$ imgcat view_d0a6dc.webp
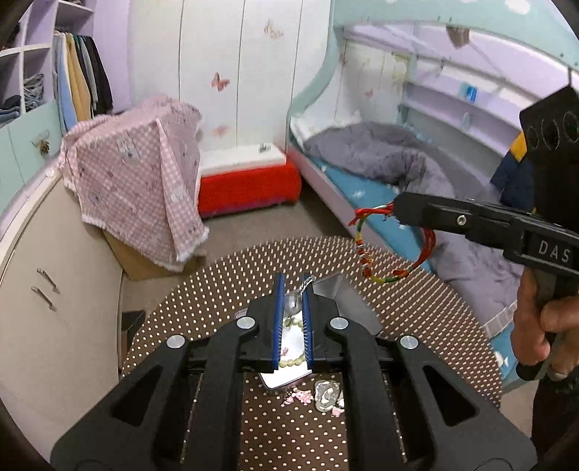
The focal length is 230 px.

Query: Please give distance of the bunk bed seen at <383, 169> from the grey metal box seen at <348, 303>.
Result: 1056 millimetres
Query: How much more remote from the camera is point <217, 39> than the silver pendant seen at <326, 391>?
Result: 743 millimetres
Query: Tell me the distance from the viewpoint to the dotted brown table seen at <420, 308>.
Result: 311 millimetres
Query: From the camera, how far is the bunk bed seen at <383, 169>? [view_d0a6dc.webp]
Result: 1108 millimetres
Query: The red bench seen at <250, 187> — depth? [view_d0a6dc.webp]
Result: 1401 millimetres
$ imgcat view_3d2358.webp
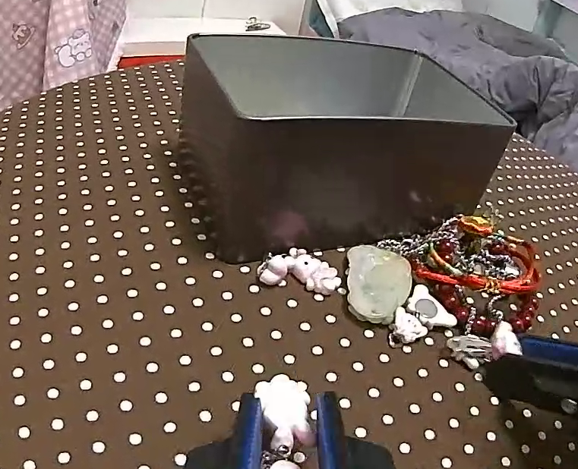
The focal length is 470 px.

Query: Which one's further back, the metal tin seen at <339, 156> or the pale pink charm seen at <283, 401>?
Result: The metal tin
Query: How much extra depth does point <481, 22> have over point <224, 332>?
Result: 1278 millimetres
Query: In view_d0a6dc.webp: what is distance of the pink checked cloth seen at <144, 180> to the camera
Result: 735 millimetres
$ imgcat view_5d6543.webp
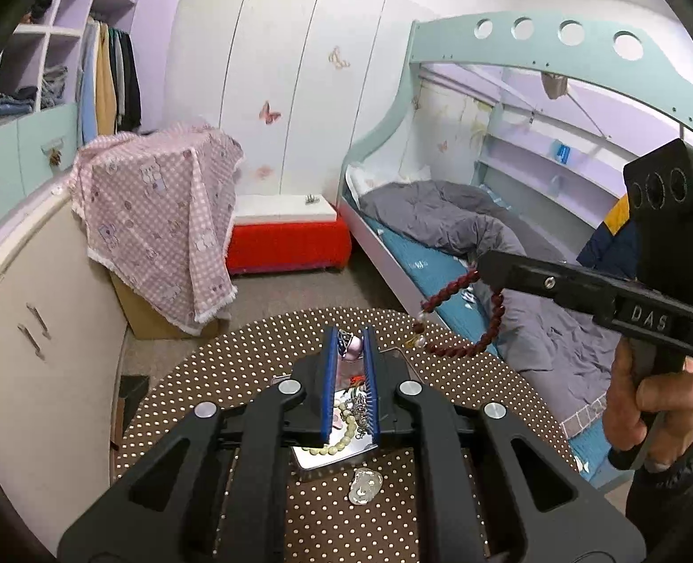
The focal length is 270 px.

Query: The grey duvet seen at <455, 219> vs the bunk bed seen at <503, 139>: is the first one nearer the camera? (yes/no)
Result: Yes
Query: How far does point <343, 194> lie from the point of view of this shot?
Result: 1633 millimetres
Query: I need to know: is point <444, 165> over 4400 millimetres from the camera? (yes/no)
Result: No
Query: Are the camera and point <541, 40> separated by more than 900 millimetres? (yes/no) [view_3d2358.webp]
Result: Yes
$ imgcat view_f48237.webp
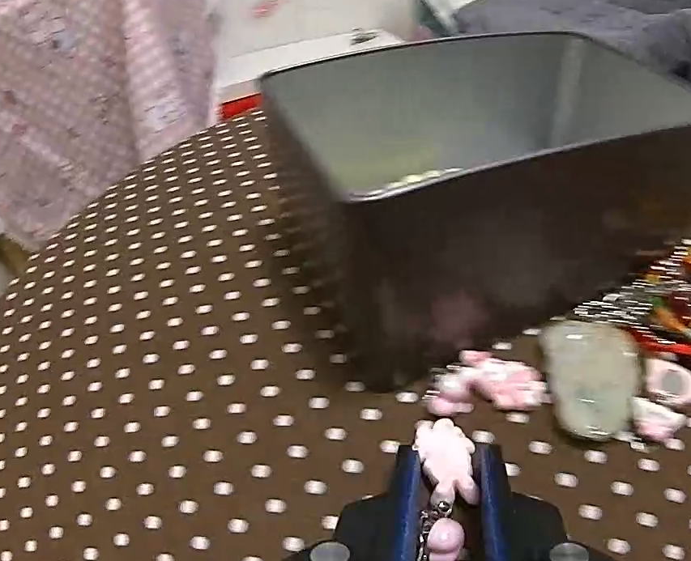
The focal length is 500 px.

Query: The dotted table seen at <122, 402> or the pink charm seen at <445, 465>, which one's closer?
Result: The pink charm
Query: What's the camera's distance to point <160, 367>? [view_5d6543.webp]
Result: 928 millimetres
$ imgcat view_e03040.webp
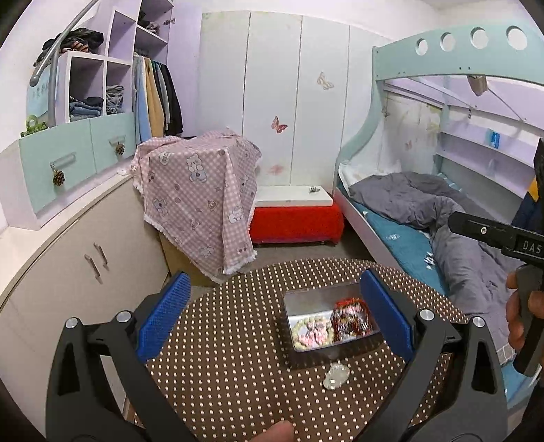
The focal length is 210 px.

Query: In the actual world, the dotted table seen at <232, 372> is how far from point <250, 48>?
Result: 1740 millimetres
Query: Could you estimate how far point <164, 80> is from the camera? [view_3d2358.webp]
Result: 321 millimetres
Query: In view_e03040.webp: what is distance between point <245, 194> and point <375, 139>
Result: 1195 millimetres
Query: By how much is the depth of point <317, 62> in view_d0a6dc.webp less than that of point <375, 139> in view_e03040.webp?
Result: 294 millimetres
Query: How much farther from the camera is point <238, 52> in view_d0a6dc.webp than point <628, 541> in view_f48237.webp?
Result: 971 millimetres
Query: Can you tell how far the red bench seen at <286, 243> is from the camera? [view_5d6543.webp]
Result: 1405 millimetres
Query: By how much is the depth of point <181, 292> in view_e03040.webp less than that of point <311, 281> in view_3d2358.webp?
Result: 92 millimetres
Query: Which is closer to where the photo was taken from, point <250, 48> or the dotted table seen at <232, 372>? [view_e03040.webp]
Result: The dotted table seen at <232, 372>
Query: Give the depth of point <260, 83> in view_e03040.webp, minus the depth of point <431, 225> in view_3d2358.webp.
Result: 1100 millimetres
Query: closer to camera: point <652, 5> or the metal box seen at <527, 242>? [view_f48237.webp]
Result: The metal box seen at <527, 242>
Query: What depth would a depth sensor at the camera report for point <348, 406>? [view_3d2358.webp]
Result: 153 millimetres
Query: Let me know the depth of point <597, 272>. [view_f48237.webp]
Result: 153 millimetres
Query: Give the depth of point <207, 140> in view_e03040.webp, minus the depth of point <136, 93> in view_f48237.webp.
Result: 379 millimetres
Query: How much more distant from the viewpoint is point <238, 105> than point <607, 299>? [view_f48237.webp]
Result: 1106 millimetres
